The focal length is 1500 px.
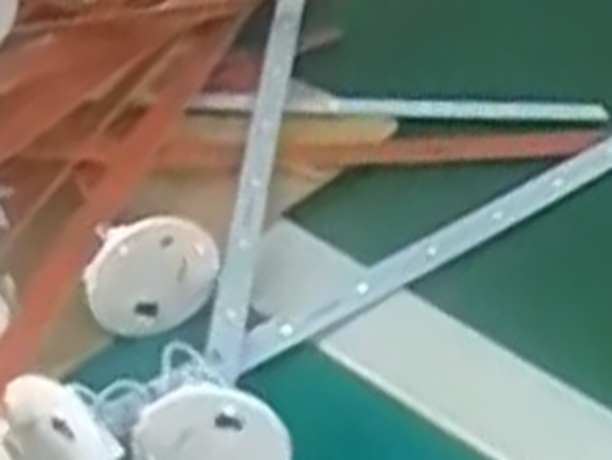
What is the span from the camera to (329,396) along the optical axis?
40.7cm

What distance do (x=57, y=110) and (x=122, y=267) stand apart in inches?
2.85

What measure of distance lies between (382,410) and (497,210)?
12.1 cm

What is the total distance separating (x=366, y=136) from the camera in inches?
20.55

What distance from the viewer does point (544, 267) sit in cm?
48.6

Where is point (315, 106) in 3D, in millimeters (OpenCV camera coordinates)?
(3, -44, 533)

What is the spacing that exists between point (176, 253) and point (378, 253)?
0.074 metres

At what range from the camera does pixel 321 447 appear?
39.7cm

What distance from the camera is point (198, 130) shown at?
1.632 ft

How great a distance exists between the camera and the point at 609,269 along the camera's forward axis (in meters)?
0.496

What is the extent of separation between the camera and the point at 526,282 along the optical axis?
0.477m

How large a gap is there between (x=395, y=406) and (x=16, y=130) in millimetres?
142

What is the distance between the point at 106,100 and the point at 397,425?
158 mm

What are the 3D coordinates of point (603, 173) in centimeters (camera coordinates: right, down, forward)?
(10.5, -2.0, 53.7)

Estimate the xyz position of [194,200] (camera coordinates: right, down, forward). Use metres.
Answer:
(-0.036, -0.010, 0.488)

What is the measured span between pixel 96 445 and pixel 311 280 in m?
0.105

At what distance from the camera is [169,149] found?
48.3 centimetres

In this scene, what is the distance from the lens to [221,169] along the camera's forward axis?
50.2cm
